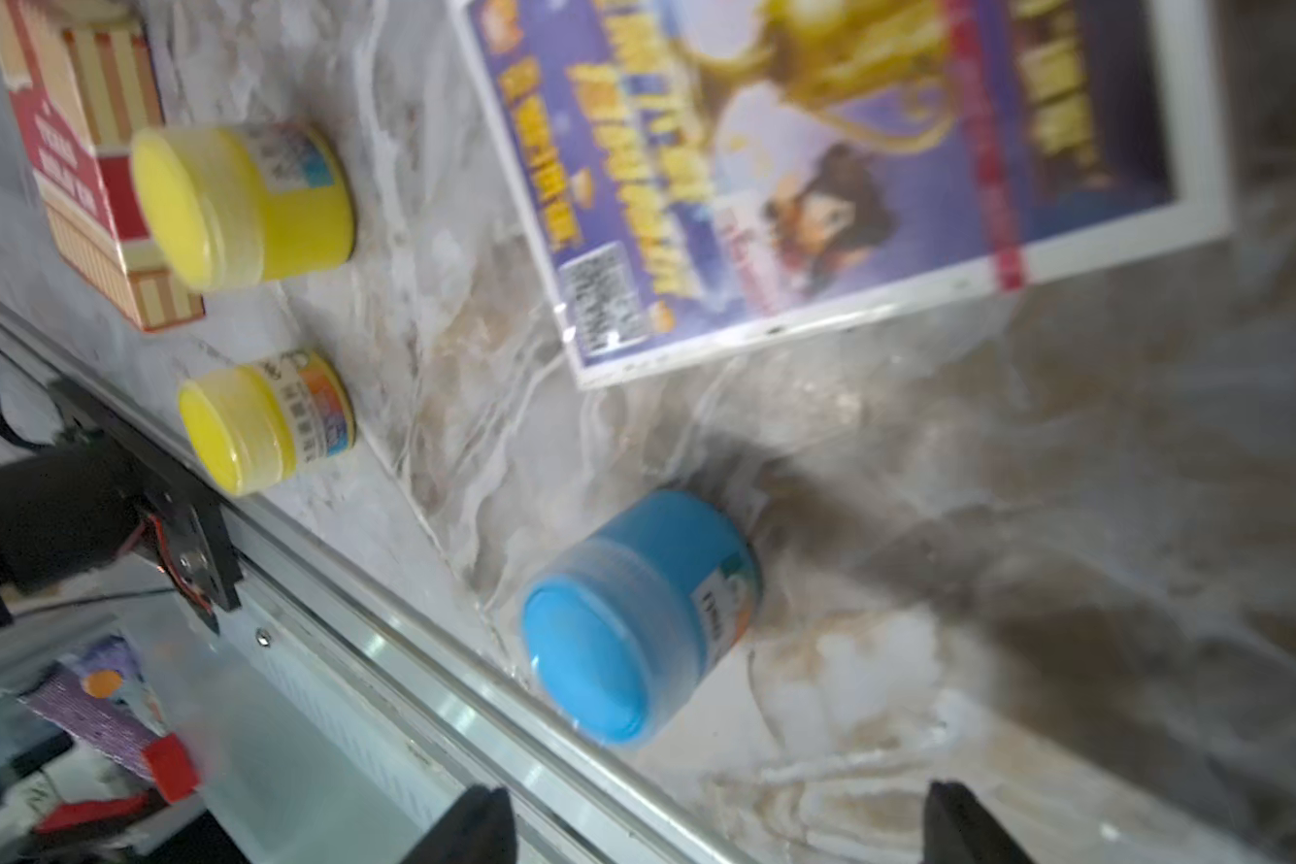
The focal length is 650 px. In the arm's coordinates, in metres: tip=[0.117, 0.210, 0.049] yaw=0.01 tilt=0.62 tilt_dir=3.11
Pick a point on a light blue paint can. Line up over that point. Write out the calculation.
Light blue paint can: pixel (644, 604)
Going straight down, the gripper lands at: (842, 657)
Offset right in the picture ≈ -0.024 m
Offset up in the picture ≈ 0.018 m
Picture right, in the arm's axes = (cos(yaw), sin(yaw)) = (cos(0.01), sin(0.01)) = (1.000, 0.010)
Picture up, in the arm's axes = (-sin(yaw), cos(yaw)) = (-0.010, 1.000)
Move = offset right × picture right + offset up × picture up = -0.024 × (1.000, 0.010) + 0.018 × (-0.010, 1.000) = (-0.024, 0.018) m
Goal = tip + move = (0.117, 0.210) + (-0.024, 0.018) = (0.093, 0.228) m
Distance to move = √((-0.024)² + 0.018²) = 0.030 m
Lined up before moving (within 0.02 m)? 0.030 ≥ 0.02, so no
